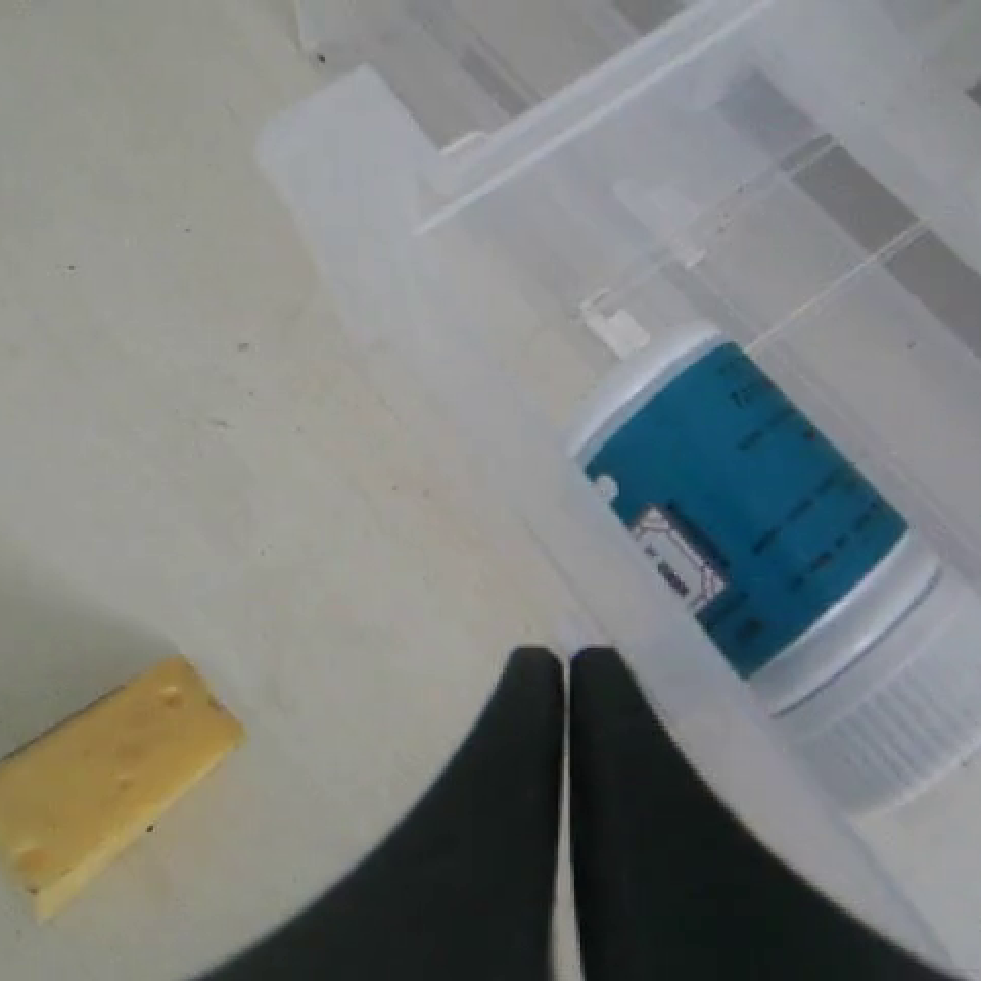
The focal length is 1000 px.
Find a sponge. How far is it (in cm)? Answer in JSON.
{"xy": [86, 777], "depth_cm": 26.9}
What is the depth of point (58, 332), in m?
0.344
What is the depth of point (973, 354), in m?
0.376
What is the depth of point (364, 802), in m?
0.305
